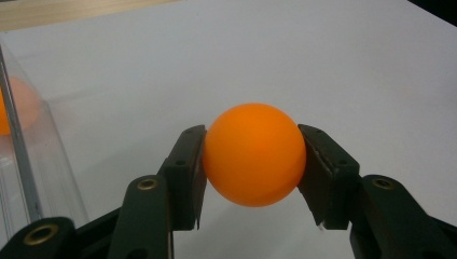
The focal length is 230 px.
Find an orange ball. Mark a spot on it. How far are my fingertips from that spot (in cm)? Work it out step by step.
Where the fingertips would meet: at (248, 145), depth ≈ 11.4 cm
Orange ball: at (254, 151), depth ≈ 6.7 cm
Ahead = object depth - fingertip depth = 6.7 - 11.4 = -4.7 cm
Right of the fingertips ≈ -0.2 cm
Down from the fingertips ≈ -0.1 cm
Total distance = √(ahead² + right² + down²) = √((-4.7)² + (-0.2)² + (-0.1)²) = 4.7 cm
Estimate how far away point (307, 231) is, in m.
0.167
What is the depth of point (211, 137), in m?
0.080
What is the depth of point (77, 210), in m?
0.151
